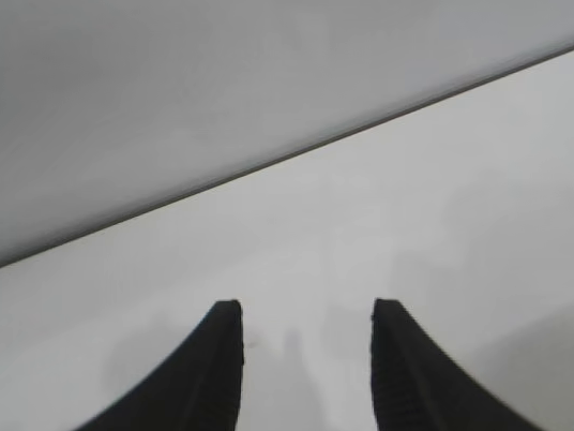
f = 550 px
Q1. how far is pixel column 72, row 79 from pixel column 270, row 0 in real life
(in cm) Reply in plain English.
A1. From pixel column 270, row 0 to pixel column 72, row 79 it is 8 centimetres.

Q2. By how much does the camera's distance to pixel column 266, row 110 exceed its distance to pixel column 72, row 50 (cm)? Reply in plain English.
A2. In this image, pixel column 266, row 110 is behind pixel column 72, row 50 by roughly 9 centimetres.

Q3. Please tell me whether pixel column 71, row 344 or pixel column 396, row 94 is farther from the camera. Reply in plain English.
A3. Between pixel column 71, row 344 and pixel column 396, row 94, the one lying at greater depth is pixel column 396, row 94.

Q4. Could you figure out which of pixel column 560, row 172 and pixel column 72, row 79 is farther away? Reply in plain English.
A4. Comparing how far pixel column 560, row 172 and pixel column 72, row 79 are from the camera, the farther is pixel column 560, row 172.

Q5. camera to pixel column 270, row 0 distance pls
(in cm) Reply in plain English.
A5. The depth of pixel column 270, row 0 is 22 centimetres.

